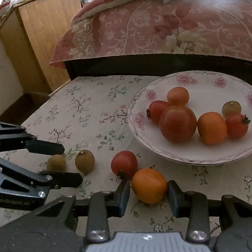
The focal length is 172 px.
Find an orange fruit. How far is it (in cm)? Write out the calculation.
Pixel: (149, 185)
Edge pixels: (138, 171), (160, 201)
Size in the image = √((160 − 138)² + (201 − 171)²) = 37 px
Physical size ≈ 3.1 cm
Distance = focal length × physical size / size in the image = 172 × 3.1 / 37 = 14.4 cm
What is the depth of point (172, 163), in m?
0.189
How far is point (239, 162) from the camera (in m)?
0.170
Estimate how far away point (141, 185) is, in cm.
13.4
